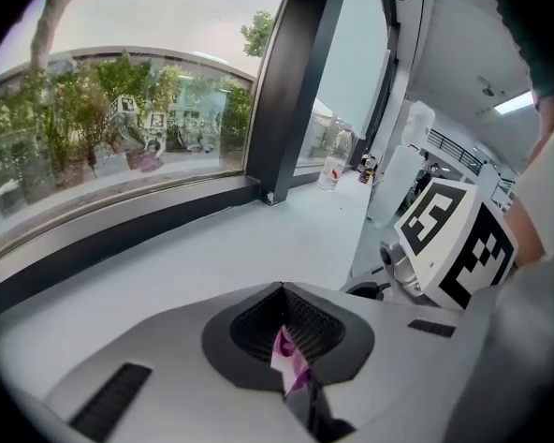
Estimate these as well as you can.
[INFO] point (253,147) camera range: 0.346 m
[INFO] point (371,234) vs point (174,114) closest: Point (174,114)
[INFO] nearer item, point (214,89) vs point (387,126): Point (214,89)
